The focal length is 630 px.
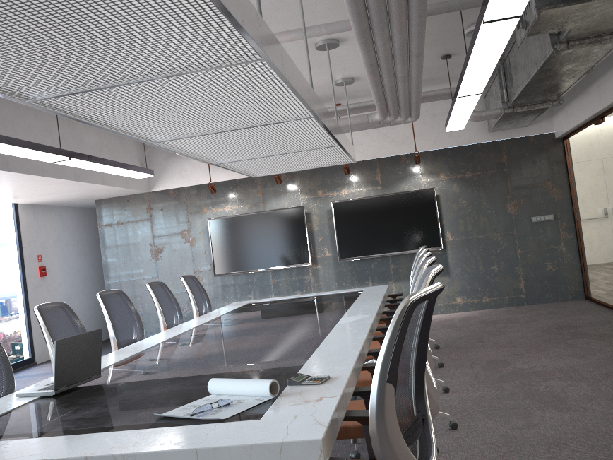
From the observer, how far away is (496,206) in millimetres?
9549

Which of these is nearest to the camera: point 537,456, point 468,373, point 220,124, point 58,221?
point 537,456

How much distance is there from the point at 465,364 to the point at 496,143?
4.58 metres

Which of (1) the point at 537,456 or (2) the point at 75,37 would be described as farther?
(1) the point at 537,456

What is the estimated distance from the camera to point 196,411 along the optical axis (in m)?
2.42

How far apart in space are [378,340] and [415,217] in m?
5.43

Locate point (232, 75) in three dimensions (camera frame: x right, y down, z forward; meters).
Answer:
(-0.40, -0.84, 3.39)

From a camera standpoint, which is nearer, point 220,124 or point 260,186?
point 220,124

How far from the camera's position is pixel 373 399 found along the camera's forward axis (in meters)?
2.01

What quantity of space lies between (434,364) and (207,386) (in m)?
3.94

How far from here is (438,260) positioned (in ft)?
31.8

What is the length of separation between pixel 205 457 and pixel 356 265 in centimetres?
797

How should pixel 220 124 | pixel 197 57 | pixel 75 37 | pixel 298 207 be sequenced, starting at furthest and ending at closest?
pixel 298 207 > pixel 220 124 > pixel 197 57 > pixel 75 37

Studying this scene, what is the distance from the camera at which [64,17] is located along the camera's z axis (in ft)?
7.68

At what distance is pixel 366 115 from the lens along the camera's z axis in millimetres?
8094

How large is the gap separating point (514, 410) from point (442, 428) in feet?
1.91

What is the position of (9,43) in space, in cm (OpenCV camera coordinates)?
(-120, -76, 253)

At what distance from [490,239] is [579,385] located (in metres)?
4.88

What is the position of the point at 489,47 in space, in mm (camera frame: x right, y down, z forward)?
(1169, -1167, 3996)

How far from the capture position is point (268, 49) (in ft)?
10.2

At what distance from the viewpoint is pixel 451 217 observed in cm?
966

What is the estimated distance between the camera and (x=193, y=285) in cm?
735

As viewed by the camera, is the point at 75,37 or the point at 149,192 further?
the point at 149,192
